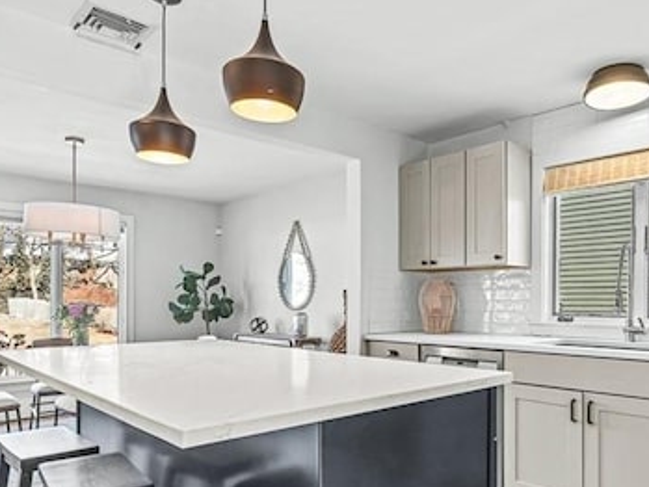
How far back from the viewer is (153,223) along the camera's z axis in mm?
6794

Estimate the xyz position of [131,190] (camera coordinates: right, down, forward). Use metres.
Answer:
(-2.06, -0.55, 6.63)

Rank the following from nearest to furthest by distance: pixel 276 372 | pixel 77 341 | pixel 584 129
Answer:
pixel 276 372, pixel 584 129, pixel 77 341

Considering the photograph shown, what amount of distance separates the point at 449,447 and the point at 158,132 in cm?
167

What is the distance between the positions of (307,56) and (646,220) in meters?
2.16

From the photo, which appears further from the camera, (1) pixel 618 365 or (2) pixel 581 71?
(2) pixel 581 71

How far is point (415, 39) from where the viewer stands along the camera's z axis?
9.21 ft

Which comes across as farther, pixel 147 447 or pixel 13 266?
pixel 13 266

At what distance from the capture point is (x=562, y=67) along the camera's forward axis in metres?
2.94

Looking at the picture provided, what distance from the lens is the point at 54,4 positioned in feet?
9.00

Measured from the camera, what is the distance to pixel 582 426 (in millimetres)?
2462

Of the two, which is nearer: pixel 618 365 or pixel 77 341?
pixel 618 365

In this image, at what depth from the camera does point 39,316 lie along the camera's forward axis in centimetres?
630

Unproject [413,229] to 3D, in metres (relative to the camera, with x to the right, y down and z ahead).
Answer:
(0.68, -0.10, 4.07)

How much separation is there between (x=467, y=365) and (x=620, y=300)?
1.04m

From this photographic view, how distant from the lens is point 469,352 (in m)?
3.07

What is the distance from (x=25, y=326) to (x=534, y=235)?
5262 millimetres

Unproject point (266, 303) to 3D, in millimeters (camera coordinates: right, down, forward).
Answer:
(-612, 704, 6372)

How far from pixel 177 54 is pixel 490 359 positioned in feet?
7.68

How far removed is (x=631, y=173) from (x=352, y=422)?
103 inches

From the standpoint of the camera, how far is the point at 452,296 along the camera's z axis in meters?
4.00

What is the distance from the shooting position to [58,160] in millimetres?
5419

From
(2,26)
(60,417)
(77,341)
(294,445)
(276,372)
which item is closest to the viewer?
(294,445)
